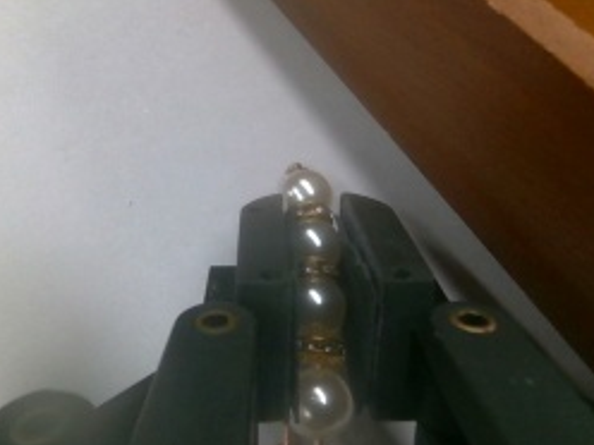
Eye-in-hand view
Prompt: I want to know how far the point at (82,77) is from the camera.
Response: 14.4 cm

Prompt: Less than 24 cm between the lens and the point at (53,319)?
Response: Yes

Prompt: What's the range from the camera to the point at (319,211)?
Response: 9.3 cm

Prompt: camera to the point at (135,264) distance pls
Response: 11.6 cm

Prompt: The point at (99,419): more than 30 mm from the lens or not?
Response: Yes

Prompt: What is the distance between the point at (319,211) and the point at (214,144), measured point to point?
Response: 5.0 cm

